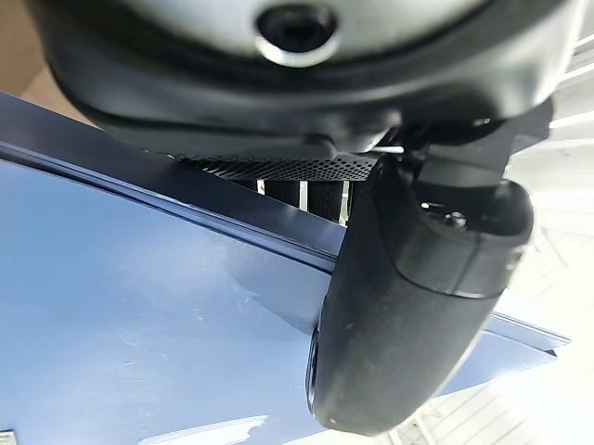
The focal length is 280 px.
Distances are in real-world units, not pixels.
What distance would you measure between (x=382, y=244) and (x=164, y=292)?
0.288 feet

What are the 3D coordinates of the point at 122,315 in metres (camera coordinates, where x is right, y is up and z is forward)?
(-0.077, -0.034, 0.117)

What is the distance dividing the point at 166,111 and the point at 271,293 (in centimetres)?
7.4

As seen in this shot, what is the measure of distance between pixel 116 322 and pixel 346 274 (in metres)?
0.102

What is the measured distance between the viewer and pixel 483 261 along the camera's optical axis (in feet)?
0.194

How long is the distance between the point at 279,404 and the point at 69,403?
0.112 meters

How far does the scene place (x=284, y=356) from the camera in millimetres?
143

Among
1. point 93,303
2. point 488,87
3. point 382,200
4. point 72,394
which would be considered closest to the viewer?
point 488,87

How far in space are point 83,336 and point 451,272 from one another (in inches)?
5.73

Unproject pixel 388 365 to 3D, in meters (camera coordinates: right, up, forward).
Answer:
(0.023, -0.038, 0.082)

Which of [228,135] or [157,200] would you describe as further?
[157,200]

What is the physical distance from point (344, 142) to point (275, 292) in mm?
66

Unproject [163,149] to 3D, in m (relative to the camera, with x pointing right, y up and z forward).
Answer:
(-0.034, 0.020, 0.067)

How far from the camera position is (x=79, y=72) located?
0.048 meters

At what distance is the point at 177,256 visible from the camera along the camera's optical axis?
3.90 inches

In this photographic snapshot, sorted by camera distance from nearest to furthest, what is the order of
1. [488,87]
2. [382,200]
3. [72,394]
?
1. [488,87]
2. [382,200]
3. [72,394]

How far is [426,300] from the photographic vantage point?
6.6cm

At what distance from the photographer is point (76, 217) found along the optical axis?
0.294ft

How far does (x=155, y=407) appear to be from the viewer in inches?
6.37

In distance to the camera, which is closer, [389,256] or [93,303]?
[389,256]

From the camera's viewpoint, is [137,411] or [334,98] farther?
[137,411]

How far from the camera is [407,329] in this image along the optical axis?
73 millimetres

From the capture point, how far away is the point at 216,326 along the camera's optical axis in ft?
0.412
